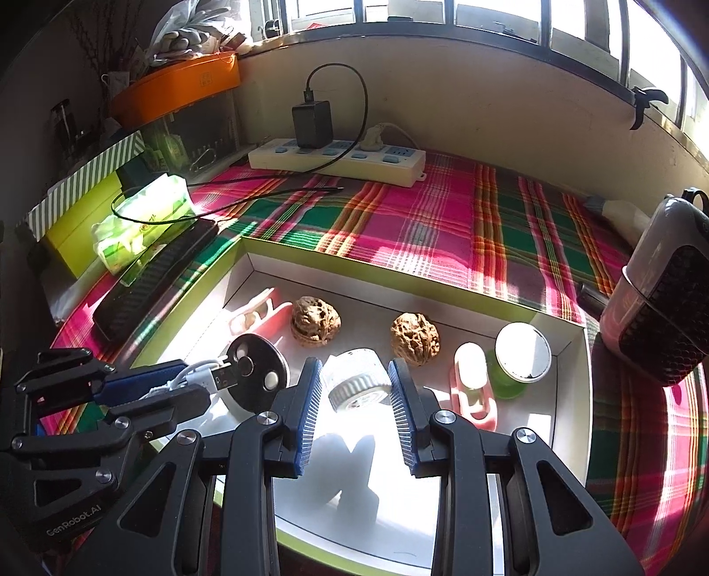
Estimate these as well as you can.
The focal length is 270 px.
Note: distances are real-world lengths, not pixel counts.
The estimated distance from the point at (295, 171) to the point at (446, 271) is 10.2 inches.
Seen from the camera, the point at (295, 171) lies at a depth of 13.5 inches.
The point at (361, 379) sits 4.0 inches from the camera.
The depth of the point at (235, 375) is 5.2 inches.
